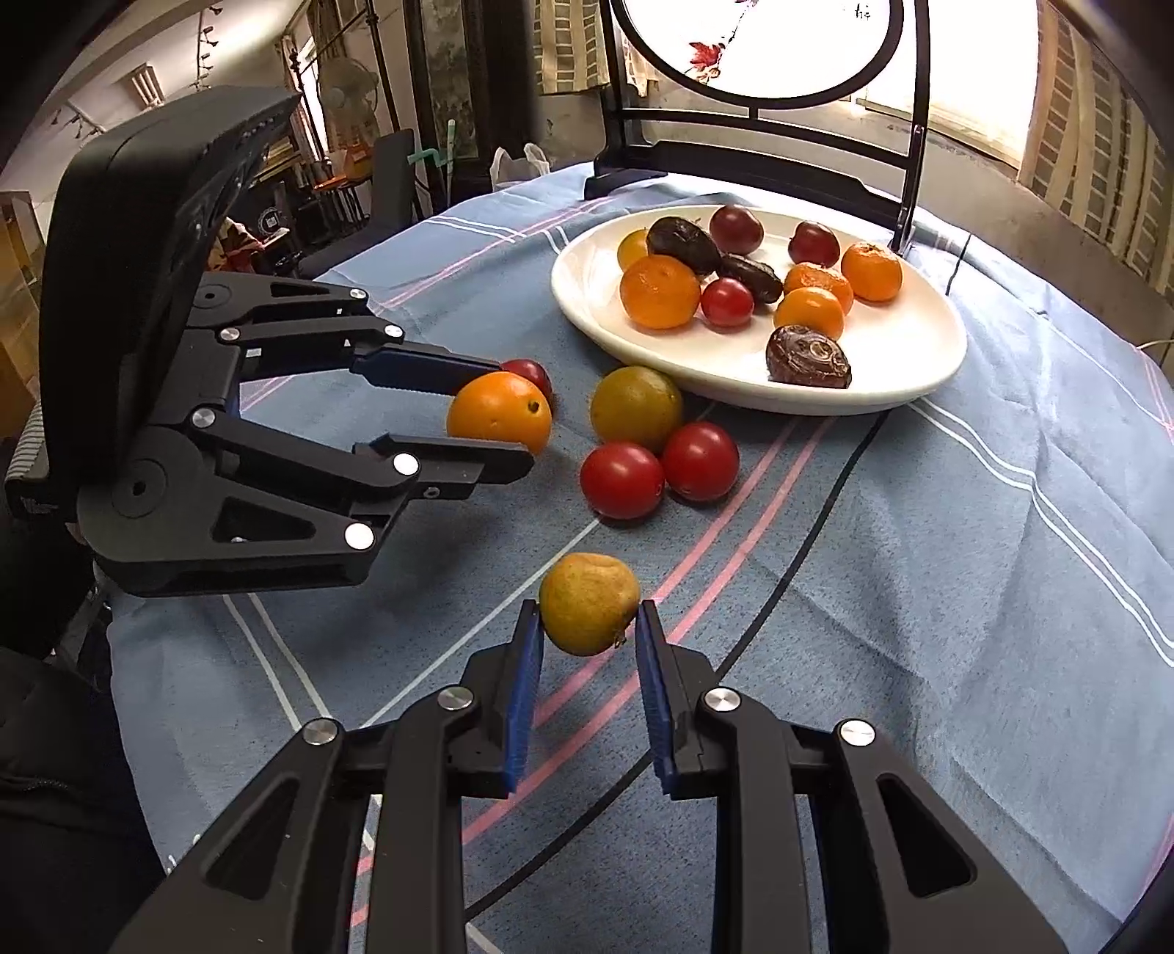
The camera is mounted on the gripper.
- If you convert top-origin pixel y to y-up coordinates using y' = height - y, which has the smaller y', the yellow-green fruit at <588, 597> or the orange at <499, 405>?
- the yellow-green fruit
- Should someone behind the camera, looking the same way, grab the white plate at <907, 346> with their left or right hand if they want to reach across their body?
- left
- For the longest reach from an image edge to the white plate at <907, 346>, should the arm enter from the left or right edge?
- left
